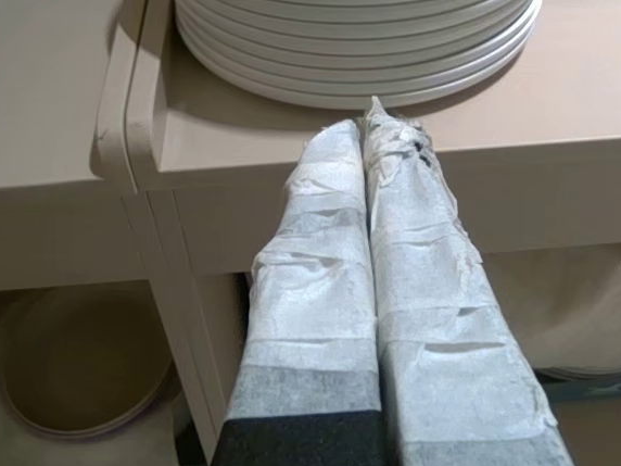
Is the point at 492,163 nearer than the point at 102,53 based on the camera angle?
Yes

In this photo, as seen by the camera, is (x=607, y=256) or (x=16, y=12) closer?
(x=16, y=12)

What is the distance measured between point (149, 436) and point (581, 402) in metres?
0.46

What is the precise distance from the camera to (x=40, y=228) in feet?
1.29

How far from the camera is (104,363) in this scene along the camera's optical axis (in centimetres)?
75.7

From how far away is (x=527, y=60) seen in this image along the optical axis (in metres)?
0.41

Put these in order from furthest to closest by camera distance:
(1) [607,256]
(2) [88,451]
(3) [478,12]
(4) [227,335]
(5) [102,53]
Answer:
(2) [88,451]
(1) [607,256]
(4) [227,335]
(5) [102,53]
(3) [478,12]

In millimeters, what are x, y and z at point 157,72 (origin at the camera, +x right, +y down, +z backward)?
(-86, -91, -386)

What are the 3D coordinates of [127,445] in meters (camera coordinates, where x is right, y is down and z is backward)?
(-0.183, 0.211, -0.712)

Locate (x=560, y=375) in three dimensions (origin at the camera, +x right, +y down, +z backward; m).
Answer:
(0.266, 0.149, -0.753)

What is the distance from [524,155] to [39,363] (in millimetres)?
593

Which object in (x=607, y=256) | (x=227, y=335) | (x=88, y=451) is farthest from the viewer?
(x=88, y=451)

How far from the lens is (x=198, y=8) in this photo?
37.8 cm

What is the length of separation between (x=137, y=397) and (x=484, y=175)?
18.78 inches

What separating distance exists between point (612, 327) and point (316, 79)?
45.8 cm

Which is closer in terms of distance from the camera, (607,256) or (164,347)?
(607,256)

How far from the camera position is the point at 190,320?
0.49 metres

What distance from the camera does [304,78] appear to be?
366 mm

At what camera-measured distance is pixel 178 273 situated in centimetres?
43.5

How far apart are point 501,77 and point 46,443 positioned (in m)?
0.57

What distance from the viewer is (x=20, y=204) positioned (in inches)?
14.80

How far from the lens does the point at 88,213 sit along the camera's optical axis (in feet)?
1.26

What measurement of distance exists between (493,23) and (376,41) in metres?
0.07
